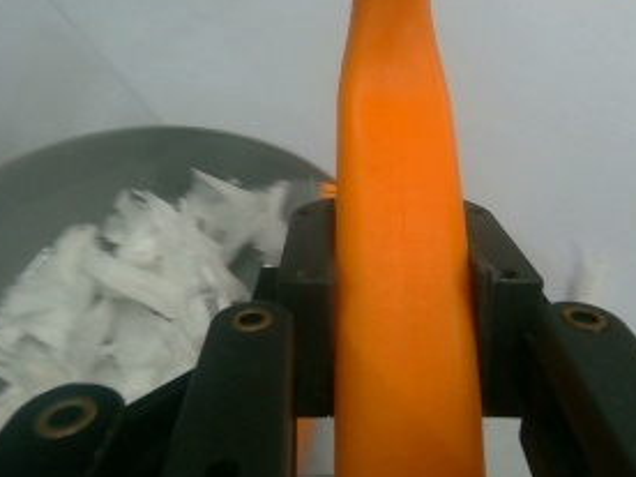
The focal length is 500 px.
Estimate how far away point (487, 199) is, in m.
0.230
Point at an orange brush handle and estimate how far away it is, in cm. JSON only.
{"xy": [409, 411], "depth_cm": 7.3}
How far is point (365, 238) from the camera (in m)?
0.088
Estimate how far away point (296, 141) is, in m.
0.253
